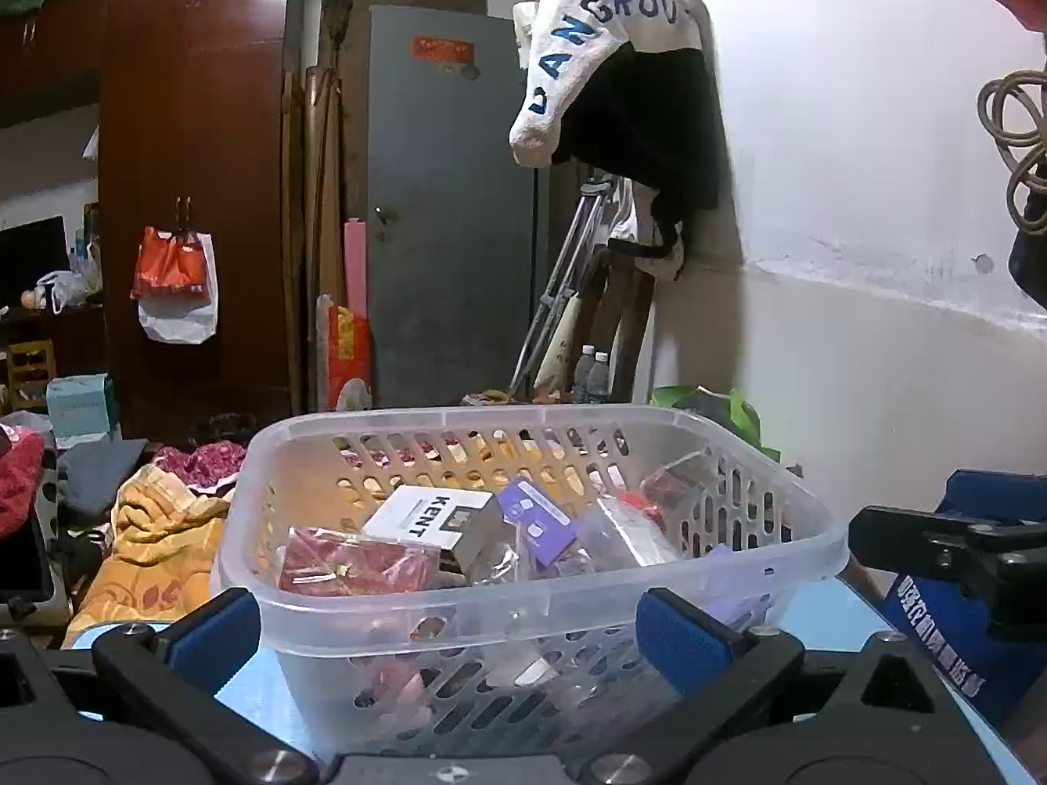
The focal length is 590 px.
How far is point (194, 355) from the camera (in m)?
2.101
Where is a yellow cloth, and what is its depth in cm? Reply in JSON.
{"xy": [166, 528], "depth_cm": 95.3}
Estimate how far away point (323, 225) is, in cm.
226.8
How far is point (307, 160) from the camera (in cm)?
215.4
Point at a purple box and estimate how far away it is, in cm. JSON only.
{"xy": [527, 507], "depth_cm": 31.8}
